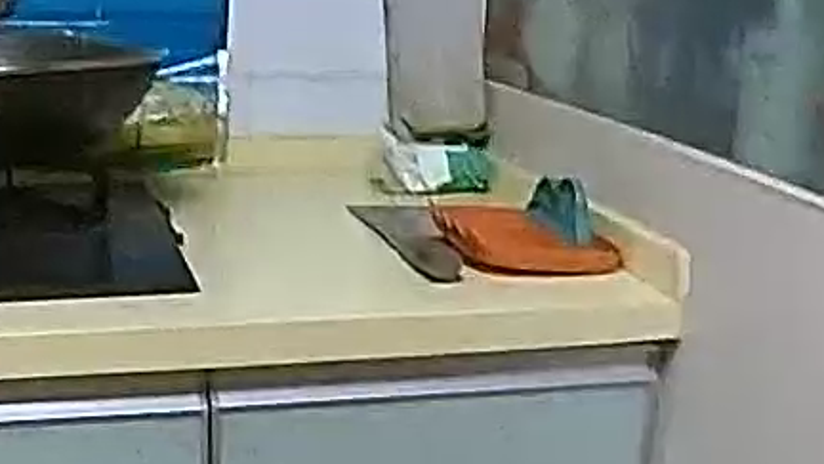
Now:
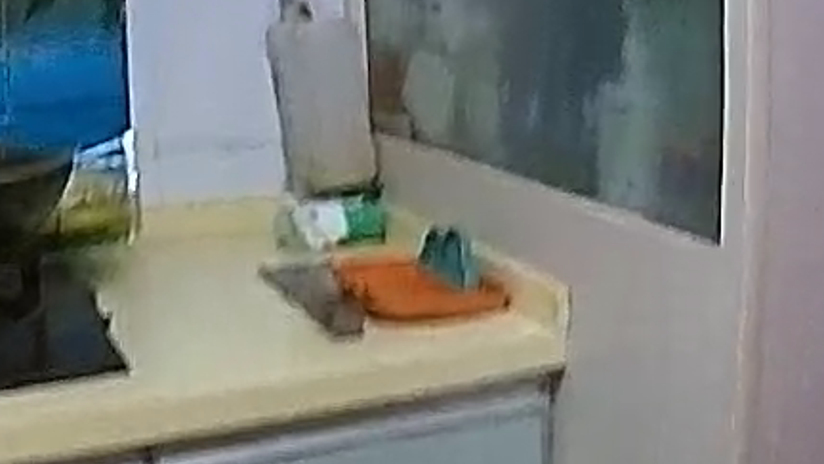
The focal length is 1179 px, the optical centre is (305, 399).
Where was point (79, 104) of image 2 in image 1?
[173, 15]
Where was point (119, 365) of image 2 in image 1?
[186, 286]
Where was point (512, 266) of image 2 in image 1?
[629, 226]
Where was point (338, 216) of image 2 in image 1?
[441, 161]
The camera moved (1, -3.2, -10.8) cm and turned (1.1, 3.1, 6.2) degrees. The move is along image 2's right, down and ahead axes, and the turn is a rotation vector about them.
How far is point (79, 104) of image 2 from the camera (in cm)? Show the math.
In image 1: (173, 15)
Lens distortion: too large to triangulate
Depth ~ 142.1 cm
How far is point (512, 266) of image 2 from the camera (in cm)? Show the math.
In image 1: (629, 226)
Lens distortion: too large to triangulate
Depth ~ 113.6 cm
